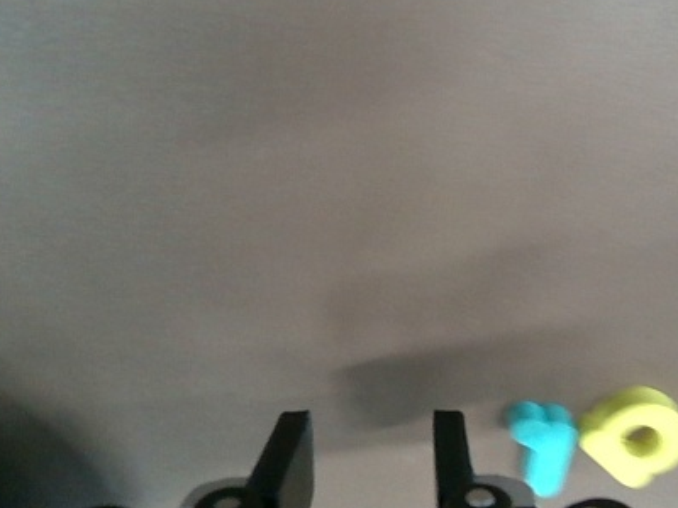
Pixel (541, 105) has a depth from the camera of 13.8 cm.
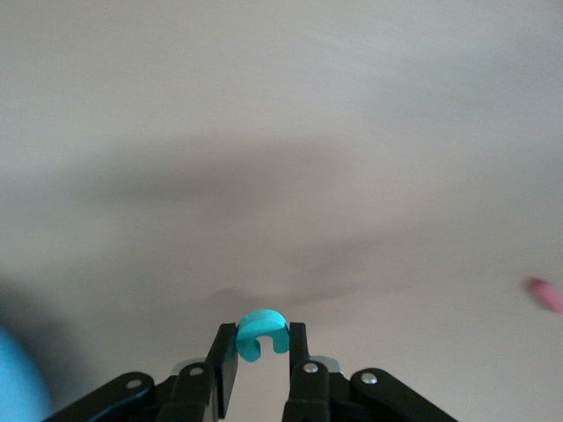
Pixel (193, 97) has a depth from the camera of 17.2 cm.
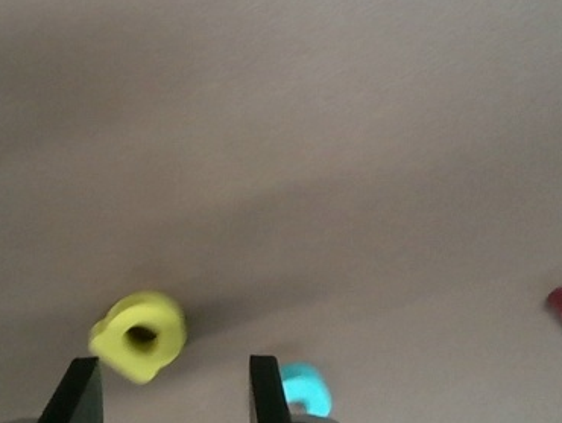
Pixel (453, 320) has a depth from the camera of 21.7 cm.
